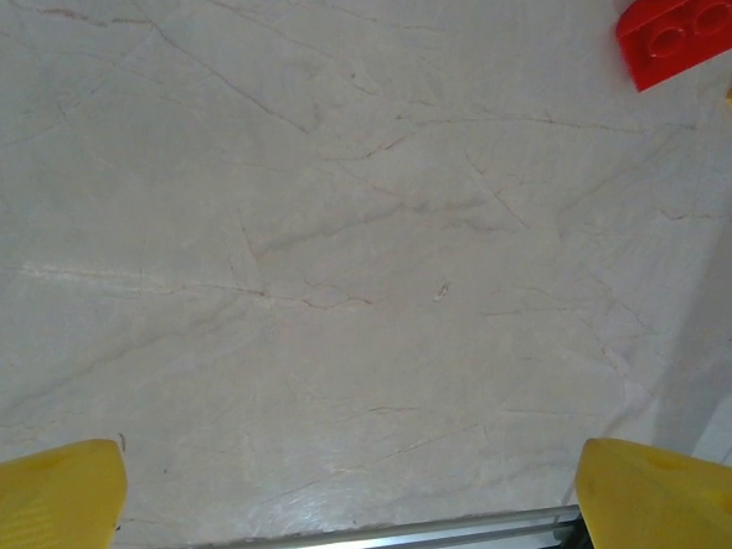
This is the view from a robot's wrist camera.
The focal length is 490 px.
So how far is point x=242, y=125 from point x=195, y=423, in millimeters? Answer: 132
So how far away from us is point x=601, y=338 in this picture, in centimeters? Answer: 31.1
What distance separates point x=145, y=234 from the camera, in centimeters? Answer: 17.0
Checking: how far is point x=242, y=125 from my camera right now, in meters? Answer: 0.168
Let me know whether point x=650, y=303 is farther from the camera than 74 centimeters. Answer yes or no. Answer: No.
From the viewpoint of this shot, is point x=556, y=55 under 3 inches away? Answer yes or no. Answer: No.
